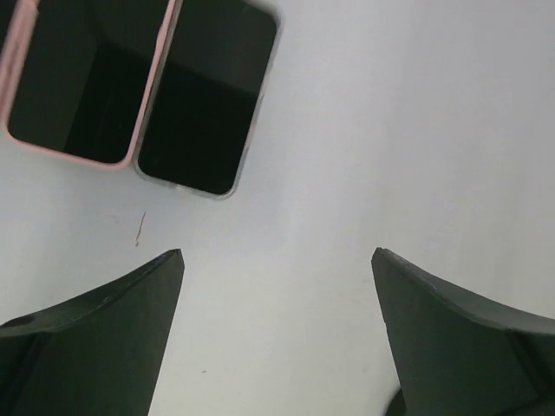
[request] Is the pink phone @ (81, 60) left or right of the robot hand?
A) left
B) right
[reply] A
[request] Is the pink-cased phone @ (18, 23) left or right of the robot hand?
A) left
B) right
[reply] A
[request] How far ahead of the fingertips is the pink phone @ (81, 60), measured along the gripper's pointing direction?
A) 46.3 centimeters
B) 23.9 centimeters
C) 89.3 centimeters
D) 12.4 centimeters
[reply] D
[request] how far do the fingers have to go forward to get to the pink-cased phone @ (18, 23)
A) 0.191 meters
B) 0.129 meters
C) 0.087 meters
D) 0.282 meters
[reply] B
